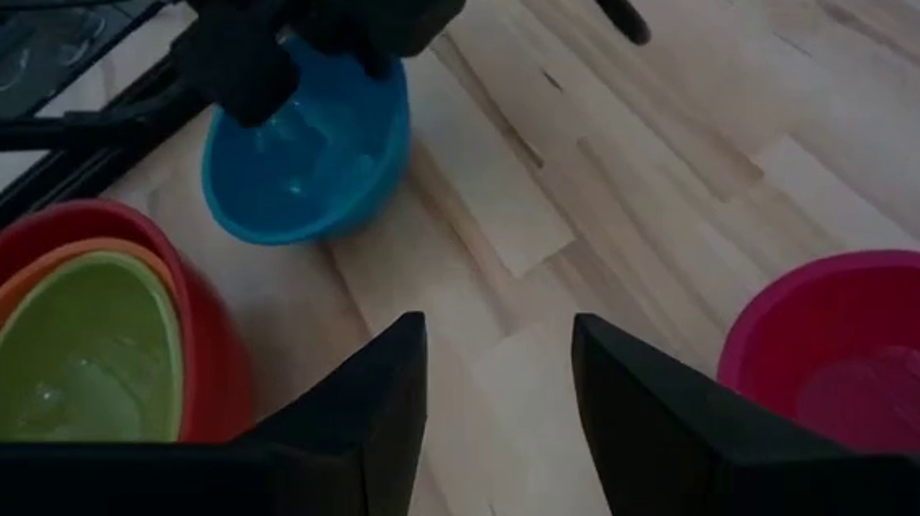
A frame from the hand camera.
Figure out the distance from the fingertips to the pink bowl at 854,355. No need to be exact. ~0.20 meters
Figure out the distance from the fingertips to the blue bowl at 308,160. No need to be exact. ~0.29 meters
